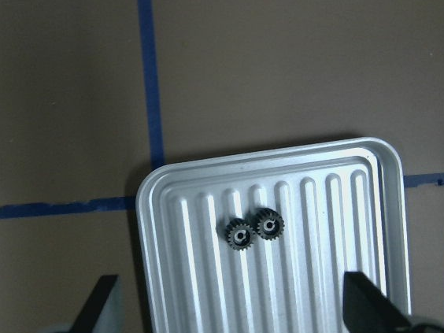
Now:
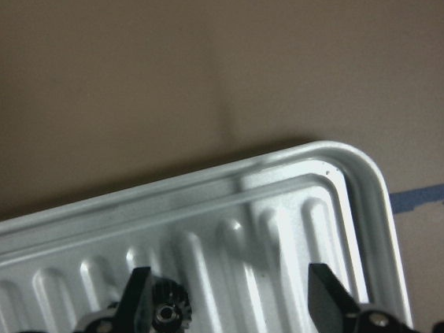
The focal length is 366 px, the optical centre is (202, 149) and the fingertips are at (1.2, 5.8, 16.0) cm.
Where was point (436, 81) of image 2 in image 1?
[439, 112]
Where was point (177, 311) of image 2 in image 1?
[276, 223]
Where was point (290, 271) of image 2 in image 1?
[339, 211]
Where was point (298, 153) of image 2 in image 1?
[355, 142]
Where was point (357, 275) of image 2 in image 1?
[377, 220]
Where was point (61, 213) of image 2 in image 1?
[215, 162]
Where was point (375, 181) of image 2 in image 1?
[396, 166]
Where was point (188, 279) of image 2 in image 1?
[281, 209]
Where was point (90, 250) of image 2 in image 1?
[228, 185]
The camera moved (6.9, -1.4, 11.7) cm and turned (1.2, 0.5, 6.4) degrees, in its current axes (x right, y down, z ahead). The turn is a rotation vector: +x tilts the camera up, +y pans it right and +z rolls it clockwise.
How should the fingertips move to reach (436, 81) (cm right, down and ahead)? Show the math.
In image 1: (439, 112)
Lens distortion: small, but the point shifts too little to triangulate reliably
Estimated depth ≈ 17.0 cm
Right of the camera = (x − centre x) × depth ÷ focal length = (436 − 202) × 17.0 ÷ 366 = 10.9 cm
Down from the camera = (y − centre y) × depth ÷ focal length = (81 − 149) × 17.0 ÷ 366 = -3.2 cm
From the fingertips = (right, down, depth) − fingertips = (10.9, -3.2, 17.0) − (1.2, 5.8, 16.0) = (9.7, -9.0, 1.0) cm
Between the fingers? no
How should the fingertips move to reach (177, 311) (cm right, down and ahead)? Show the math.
In image 1: (276, 223)
Lens distortion: small
With the camera's turn undone = (276, 223) rotated by (-1.2, -0.5, -6.4) degrees = (281, 222)
Disparity in x = 281 − 177 = 104 px
Pixels from centre = 281 − 202 = 79 px
Depth = (focal length × move right − pixels from centre × move ahead) ÷ disparity = (366 × 6.9 − 79 × 11.7) ÷ 104 = (2525.4 − 924.3) ÷ 104 = 1601.1 ÷ 104 = 15.4 cm
Right of the camera = (x − centre x) × depth ÷ focal length = (177 − 202) × 15.4 ÷ 366 = -1.1 cm
Down from the camera = (y − centre y) × depth ÷ focal length = (311 − 149) × 15.4 ÷ 366 = 6.8 cm
From the fingertips = (right, down, depth) − fingertips = (-1.1, 6.8, 15.4) − (1.2, 5.8, 16.0) = (-2.3, 1.0, -0.6) cm
Between the fingers? maybe
